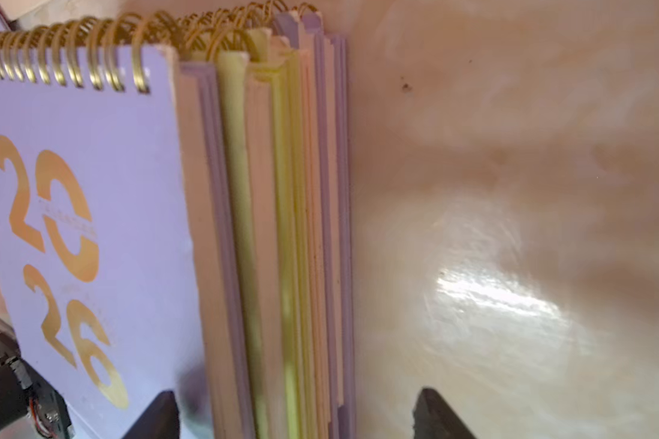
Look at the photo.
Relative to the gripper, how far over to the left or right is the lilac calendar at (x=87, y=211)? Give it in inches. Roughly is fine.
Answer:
left: 2
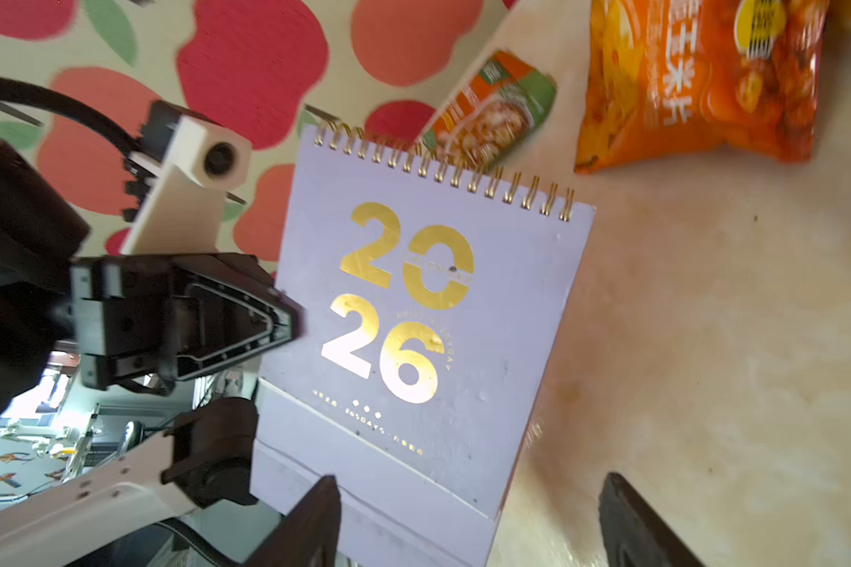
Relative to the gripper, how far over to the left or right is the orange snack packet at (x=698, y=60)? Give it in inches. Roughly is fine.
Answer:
right: 5
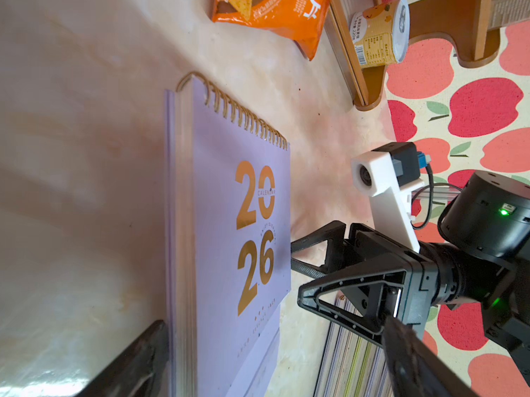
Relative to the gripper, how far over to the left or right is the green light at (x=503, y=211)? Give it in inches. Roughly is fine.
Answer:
right: 7
